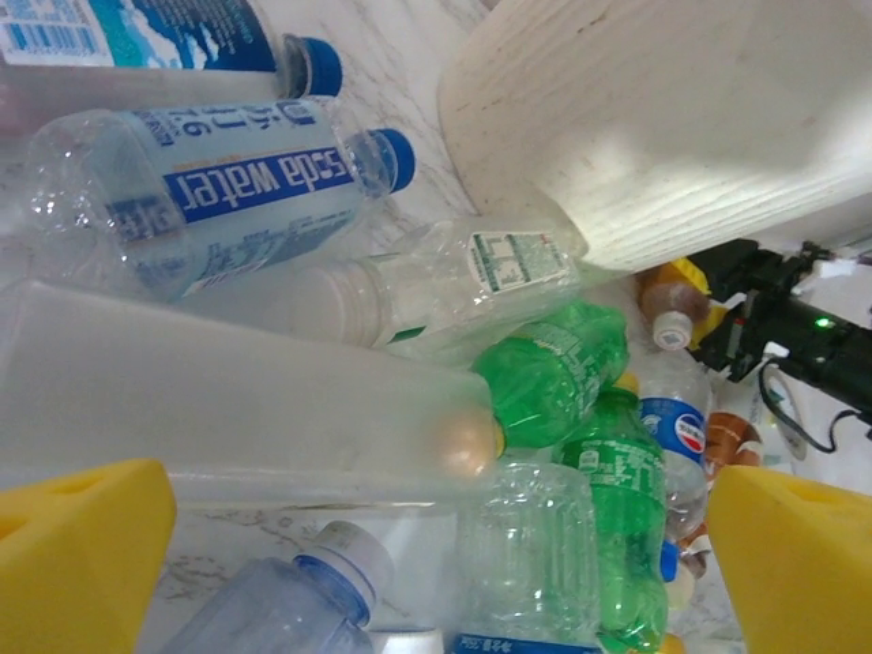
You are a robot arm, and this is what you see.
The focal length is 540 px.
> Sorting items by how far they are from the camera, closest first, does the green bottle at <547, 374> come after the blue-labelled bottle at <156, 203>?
Yes
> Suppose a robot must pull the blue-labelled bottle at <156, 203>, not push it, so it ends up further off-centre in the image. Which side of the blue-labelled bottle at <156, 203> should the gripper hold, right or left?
Left
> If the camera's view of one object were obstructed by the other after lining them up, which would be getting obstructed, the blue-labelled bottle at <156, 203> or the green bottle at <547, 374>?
The green bottle
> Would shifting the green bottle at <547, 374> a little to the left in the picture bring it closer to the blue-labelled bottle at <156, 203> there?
Yes
